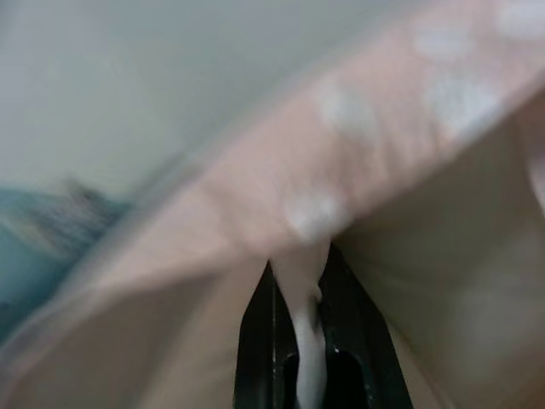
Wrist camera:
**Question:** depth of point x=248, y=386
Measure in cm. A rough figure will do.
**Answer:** ~6 centimeters

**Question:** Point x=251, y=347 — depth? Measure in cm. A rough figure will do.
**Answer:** ~7 centimeters

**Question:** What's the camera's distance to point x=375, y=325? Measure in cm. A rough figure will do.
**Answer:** ~7 centimeters

